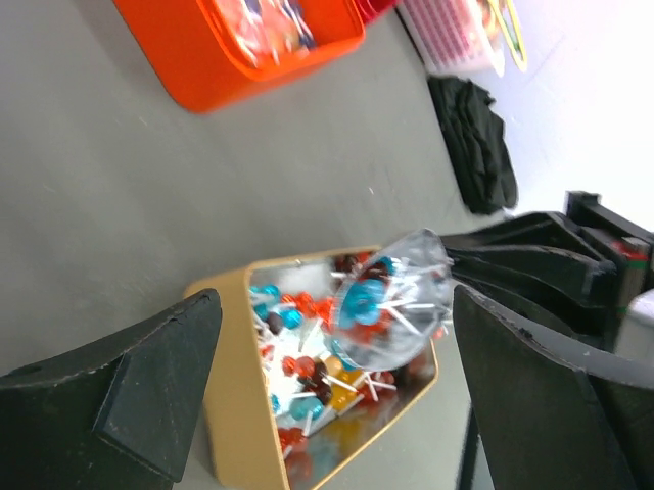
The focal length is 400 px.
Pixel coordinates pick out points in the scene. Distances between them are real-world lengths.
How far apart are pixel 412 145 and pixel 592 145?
1.646ft

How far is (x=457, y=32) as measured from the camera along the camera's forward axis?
57.8 cm

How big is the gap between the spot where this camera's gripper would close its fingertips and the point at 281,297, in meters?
0.12

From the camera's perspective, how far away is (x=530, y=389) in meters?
0.09

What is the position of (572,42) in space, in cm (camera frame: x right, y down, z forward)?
(44.3, -37.5, 72.7)

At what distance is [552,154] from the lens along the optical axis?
83.9 cm

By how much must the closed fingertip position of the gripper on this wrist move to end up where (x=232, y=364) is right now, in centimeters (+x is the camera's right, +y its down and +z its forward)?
(-4.9, 3.9, 4.3)

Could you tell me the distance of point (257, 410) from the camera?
185 millimetres

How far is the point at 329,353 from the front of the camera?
29.0 cm

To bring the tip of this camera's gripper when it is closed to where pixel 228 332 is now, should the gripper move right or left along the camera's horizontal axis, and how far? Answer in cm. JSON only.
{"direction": "left", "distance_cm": 5.1}

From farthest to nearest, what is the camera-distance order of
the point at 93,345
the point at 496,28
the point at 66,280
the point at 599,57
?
the point at 599,57
the point at 496,28
the point at 66,280
the point at 93,345

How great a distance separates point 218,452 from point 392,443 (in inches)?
7.52

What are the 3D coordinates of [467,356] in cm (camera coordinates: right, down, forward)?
(4.4, 3.6, 13.0)

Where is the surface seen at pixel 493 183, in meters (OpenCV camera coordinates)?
(0.260, -0.101, 0.642)

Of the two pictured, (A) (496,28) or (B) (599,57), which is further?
(B) (599,57)

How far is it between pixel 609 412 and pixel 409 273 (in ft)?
0.59

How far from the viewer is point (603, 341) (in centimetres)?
18.6

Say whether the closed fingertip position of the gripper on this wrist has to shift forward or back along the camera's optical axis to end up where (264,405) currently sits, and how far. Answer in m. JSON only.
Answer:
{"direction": "forward", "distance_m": 0.033}

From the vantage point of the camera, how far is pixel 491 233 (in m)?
0.27

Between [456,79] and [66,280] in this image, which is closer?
[66,280]

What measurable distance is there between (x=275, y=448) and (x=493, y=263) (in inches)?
6.19

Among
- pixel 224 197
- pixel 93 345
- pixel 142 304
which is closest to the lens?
pixel 93 345

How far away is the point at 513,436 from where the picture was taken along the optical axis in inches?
3.82

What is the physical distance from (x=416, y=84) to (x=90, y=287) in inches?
21.83

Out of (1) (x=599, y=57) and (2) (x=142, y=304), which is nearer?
(2) (x=142, y=304)

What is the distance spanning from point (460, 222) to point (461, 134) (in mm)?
147

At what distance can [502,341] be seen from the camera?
10.3cm
